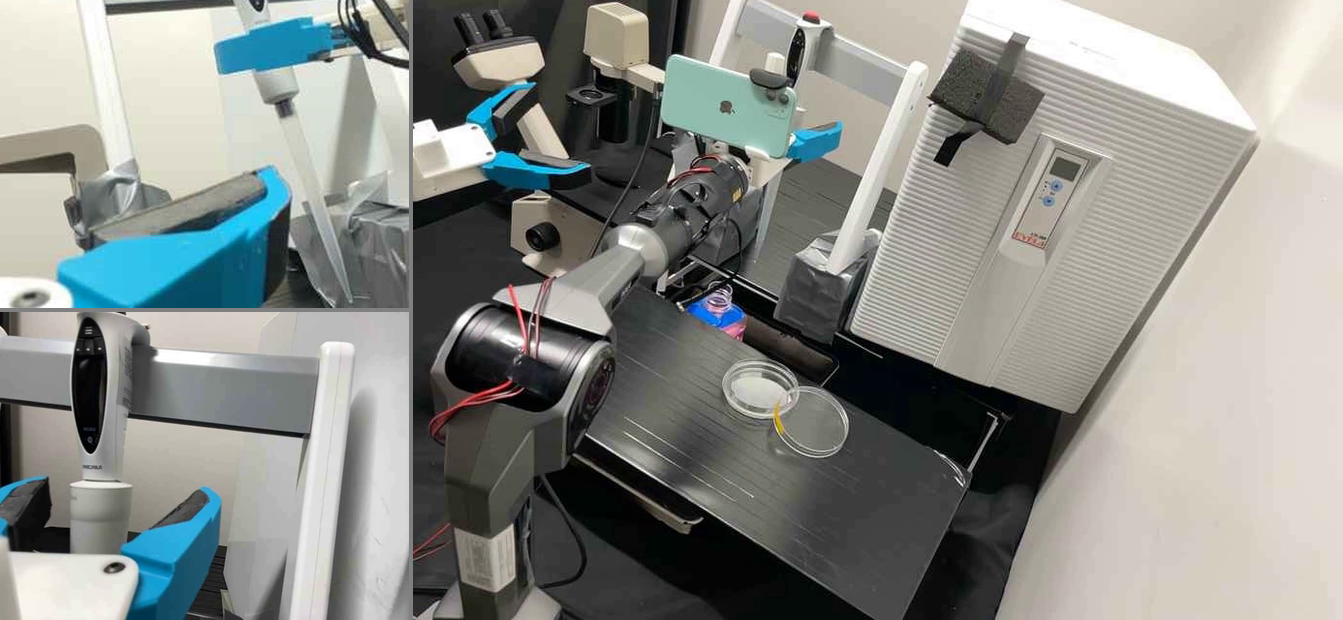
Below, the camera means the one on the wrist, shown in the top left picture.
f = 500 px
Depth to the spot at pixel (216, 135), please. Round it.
around 108 centimeters
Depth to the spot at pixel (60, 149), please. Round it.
around 37 centimeters
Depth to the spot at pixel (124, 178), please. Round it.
around 37 centimeters
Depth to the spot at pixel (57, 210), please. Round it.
around 105 centimeters
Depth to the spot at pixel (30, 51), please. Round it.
around 94 centimeters
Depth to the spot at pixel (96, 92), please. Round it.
around 39 centimeters
